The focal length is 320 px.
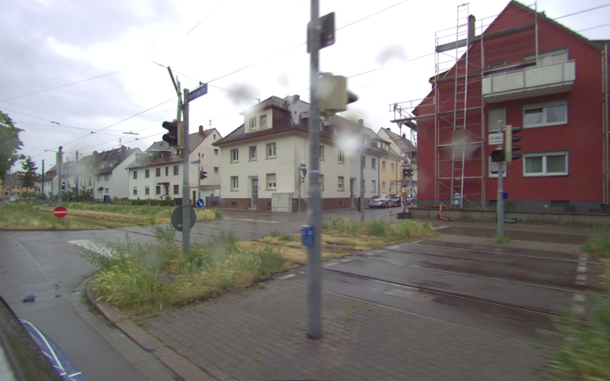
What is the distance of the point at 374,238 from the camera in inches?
422

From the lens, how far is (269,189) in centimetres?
2910

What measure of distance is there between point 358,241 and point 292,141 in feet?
59.4

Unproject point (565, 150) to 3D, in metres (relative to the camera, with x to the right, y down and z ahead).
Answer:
(14.30, -2.06, 17.05)

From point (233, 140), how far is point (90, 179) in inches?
2321

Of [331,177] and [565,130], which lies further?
[331,177]

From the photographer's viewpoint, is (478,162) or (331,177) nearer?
(478,162)

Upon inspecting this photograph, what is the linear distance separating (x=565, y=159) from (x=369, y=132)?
3324cm

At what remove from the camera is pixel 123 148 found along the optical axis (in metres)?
70.0

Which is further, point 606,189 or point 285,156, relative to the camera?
point 285,156

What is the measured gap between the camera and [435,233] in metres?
11.5

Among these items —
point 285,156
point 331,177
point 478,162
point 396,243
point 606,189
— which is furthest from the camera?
point 331,177

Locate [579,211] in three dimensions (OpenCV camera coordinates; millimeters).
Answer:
(14461, 1132, 16410)

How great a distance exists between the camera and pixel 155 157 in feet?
174

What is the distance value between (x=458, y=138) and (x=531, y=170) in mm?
4378

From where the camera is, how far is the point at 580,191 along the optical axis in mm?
16617

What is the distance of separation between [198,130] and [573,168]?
45.8m

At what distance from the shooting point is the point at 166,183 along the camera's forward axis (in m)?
48.7

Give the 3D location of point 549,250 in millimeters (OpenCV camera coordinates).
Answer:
(6550, 1564, 8325)

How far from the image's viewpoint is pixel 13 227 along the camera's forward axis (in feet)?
46.6

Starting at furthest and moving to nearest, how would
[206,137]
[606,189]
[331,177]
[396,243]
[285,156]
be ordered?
[206,137]
[331,177]
[285,156]
[606,189]
[396,243]

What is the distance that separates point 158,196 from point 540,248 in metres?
51.5

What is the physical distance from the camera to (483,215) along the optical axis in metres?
17.1
